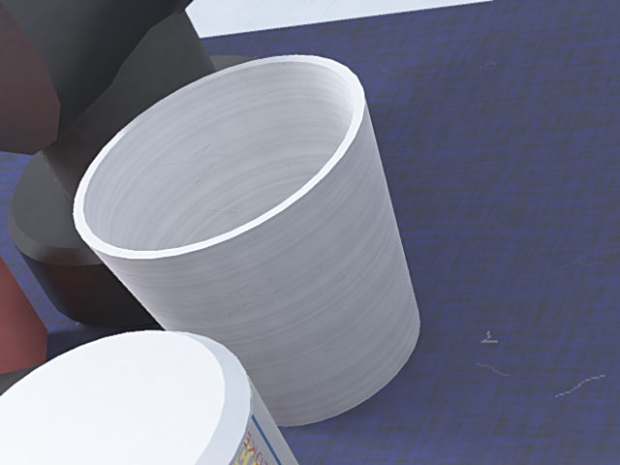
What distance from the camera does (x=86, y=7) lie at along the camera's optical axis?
1.872 feet

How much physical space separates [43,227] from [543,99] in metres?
0.170

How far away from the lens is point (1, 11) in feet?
1.824

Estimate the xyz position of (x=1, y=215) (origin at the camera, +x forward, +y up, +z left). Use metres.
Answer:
(0.729, 0.006, 0.115)

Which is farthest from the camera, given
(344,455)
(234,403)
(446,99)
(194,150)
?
(446,99)

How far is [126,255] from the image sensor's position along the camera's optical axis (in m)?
0.520

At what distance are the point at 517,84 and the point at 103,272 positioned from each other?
0.507 feet

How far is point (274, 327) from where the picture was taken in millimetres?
531

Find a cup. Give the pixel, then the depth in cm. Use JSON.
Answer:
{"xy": [283, 269], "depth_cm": 51.8}

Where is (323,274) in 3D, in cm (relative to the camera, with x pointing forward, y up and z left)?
(52.6, -1.1, -0.4)

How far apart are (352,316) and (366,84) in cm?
17.4

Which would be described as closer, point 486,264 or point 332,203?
point 332,203

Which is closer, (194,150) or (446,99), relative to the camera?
(194,150)

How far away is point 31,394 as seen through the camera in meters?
0.428

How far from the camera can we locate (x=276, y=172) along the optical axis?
0.590 meters

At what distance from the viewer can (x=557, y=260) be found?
1.884ft

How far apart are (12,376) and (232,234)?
103 millimetres

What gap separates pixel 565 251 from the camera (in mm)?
576
